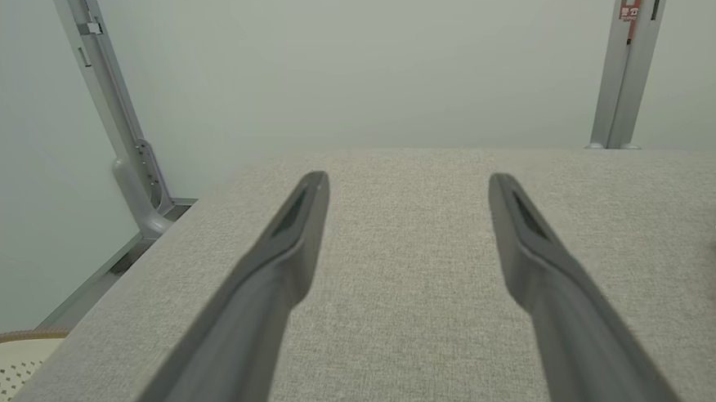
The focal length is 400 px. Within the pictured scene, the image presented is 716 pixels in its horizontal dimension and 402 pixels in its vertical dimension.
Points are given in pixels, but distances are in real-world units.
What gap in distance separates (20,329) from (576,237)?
0.804 meters

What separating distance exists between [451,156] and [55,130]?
25.86 inches

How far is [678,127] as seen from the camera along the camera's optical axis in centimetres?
66.8

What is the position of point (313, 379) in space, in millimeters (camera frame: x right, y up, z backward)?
(-25, -104, -244)

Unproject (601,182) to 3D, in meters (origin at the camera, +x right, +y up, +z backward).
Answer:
(0.237, 0.017, -0.369)

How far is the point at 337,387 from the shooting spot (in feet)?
0.778

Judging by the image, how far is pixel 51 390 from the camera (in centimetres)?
27.1

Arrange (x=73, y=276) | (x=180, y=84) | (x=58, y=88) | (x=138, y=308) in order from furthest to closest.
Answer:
1. (x=180, y=84)
2. (x=73, y=276)
3. (x=58, y=88)
4. (x=138, y=308)

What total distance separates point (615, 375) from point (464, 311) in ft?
0.691

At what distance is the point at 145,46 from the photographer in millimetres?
798

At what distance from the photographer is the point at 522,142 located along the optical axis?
74.6 centimetres

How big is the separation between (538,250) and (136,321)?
307 millimetres

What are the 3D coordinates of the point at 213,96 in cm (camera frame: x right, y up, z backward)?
(-29.5, 21.5, -83.0)

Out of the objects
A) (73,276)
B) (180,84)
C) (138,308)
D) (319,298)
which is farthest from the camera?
(180,84)

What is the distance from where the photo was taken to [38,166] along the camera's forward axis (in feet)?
2.175

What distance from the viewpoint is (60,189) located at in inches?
27.75

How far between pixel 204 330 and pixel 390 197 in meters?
0.324

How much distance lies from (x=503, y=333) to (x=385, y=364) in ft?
0.244

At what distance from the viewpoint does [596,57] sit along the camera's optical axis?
2.085ft

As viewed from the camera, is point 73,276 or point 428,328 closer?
point 428,328

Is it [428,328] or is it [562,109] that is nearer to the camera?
[428,328]

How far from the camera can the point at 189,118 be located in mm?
872

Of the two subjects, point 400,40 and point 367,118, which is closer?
point 400,40
